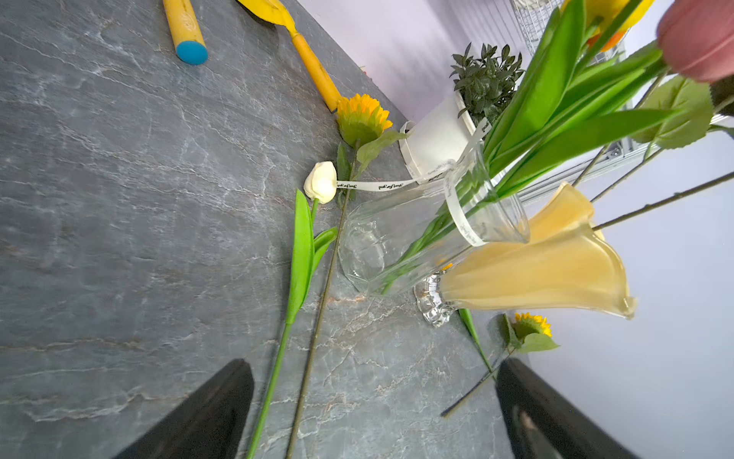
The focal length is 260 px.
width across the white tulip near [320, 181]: 3.4 cm
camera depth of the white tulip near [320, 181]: 28.1 cm
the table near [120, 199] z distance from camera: 17.4 cm
